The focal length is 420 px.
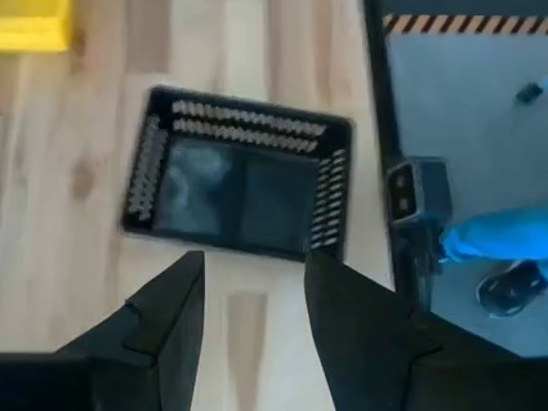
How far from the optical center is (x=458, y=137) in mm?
1397

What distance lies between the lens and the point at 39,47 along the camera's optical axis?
33.6cm

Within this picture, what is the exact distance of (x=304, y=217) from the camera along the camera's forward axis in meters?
0.349

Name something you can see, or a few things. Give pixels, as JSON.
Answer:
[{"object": "black mesh basket", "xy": [241, 196]}]

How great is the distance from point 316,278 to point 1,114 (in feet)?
1.141

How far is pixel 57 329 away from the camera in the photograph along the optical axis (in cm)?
29.8

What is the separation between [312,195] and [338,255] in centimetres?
7.2

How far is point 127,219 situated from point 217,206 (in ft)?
0.255

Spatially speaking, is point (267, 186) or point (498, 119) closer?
point (267, 186)

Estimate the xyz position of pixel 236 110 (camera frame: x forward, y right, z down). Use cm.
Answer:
(31.3, -2.9, -7.2)

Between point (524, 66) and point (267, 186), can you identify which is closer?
point (267, 186)

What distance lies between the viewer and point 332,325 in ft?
0.292

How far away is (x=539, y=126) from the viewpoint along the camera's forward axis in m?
1.455

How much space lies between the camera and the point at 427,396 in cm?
5.9

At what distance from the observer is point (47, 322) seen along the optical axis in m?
0.298

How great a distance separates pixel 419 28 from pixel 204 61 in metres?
1.326

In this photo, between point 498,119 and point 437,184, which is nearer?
point 437,184

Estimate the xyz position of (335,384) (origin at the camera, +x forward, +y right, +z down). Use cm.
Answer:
(8.9, 1.3, 3.7)
